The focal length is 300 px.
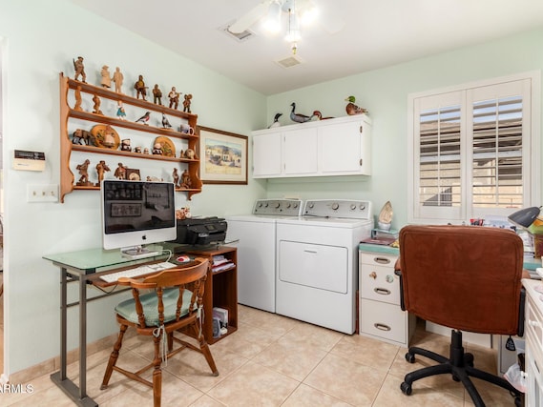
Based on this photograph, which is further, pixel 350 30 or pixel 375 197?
pixel 375 197

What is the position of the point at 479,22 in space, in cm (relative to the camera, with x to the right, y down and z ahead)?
(154, -134, 221)

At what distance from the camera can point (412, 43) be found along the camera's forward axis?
254cm

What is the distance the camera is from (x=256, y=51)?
2707 millimetres

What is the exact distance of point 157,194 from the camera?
2.22 meters

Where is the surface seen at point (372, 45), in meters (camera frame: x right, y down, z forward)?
(0.87, -1.36, 2.57)

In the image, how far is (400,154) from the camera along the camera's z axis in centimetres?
293

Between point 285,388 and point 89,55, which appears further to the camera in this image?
point 89,55

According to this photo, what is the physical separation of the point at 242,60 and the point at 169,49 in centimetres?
67

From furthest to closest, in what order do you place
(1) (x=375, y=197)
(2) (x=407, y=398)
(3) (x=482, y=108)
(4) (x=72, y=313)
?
(1) (x=375, y=197)
(3) (x=482, y=108)
(4) (x=72, y=313)
(2) (x=407, y=398)

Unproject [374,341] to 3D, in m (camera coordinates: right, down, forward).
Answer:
(0.83, 1.12, 2.41)

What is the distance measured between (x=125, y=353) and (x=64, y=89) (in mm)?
1892

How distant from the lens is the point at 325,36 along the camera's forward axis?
7.99 feet

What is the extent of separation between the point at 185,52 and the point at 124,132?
987mm

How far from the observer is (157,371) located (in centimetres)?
159

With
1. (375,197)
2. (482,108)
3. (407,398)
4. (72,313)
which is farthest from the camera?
(375,197)

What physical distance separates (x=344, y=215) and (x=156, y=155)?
1884 mm

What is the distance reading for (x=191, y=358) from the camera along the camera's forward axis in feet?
6.99

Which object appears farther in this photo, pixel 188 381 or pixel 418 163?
pixel 418 163

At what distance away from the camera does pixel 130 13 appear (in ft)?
7.11

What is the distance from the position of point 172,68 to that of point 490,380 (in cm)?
328

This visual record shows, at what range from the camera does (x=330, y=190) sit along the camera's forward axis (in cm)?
337

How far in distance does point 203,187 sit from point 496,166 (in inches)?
104
